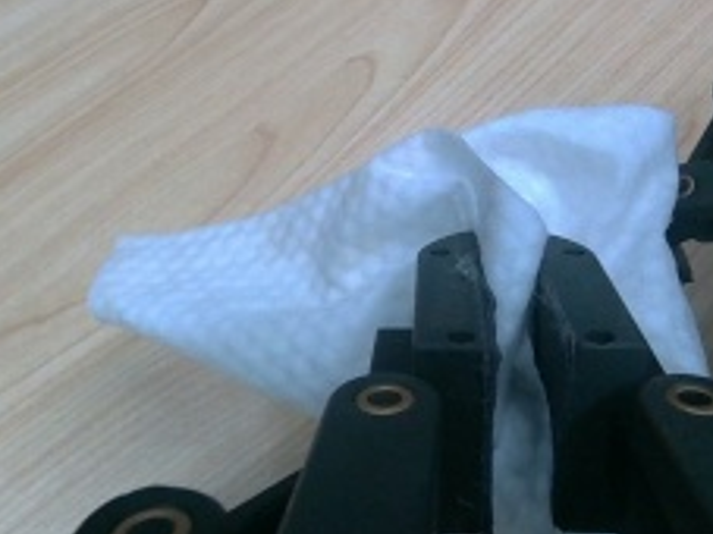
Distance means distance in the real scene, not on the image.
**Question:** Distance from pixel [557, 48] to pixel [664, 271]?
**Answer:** About 13.4 centimetres

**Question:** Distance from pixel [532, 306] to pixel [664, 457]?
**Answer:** About 3.3 centimetres

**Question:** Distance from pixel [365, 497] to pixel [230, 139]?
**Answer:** About 17.0 centimetres

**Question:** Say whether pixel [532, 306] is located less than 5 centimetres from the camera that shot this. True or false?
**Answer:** False

